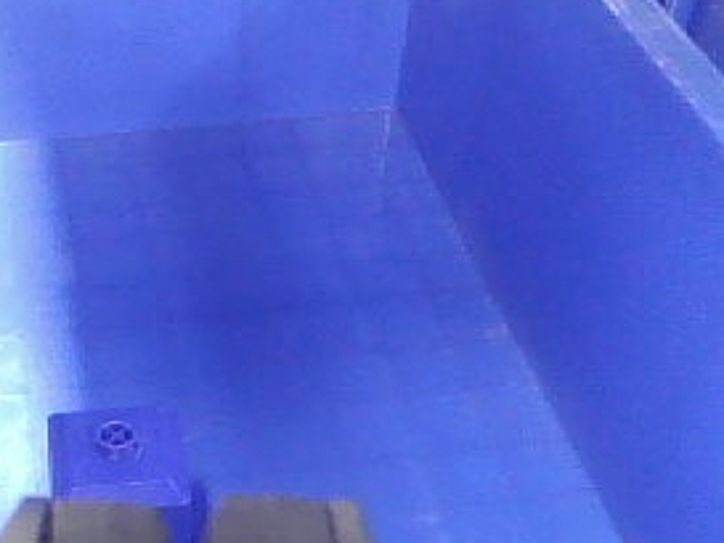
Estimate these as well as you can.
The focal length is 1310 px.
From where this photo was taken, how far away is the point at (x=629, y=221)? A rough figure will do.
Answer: Roughly 491mm.
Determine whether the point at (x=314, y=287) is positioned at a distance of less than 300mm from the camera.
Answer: No.
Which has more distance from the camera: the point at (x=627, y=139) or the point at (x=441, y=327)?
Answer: The point at (x=441, y=327).
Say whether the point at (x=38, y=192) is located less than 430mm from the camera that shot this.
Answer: No.
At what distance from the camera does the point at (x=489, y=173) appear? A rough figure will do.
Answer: Roughly 608mm.
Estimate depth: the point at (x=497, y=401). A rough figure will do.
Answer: Roughly 564mm.
